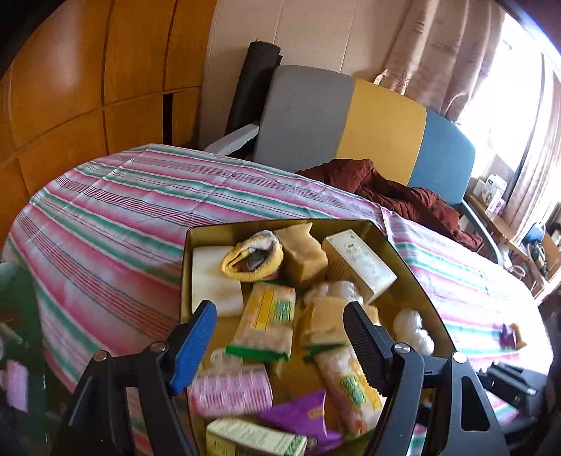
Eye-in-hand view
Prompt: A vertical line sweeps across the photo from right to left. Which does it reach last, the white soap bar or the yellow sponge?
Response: the white soap bar

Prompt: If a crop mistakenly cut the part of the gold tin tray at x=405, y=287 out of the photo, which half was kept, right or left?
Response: left

